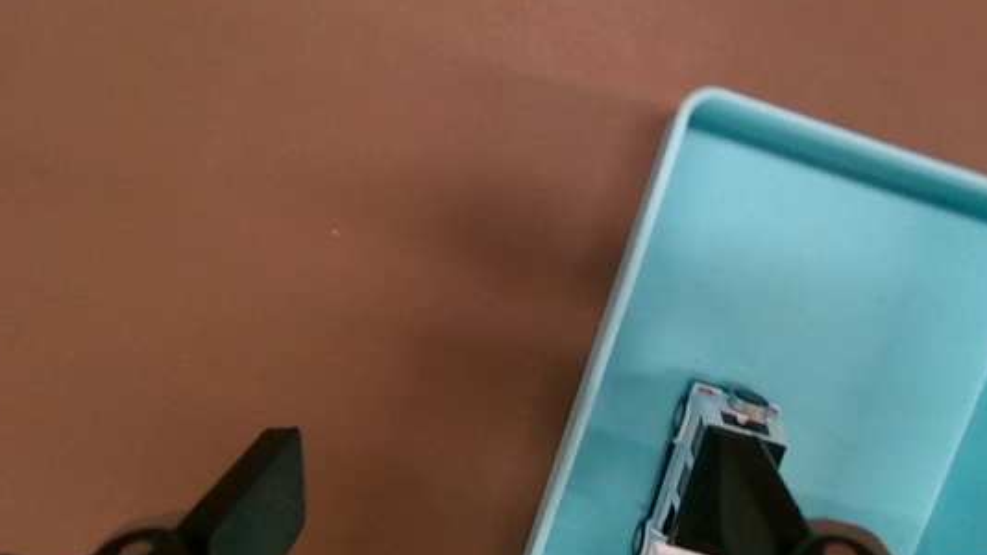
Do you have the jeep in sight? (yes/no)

Yes.

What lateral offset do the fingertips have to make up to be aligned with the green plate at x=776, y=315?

Not visible.

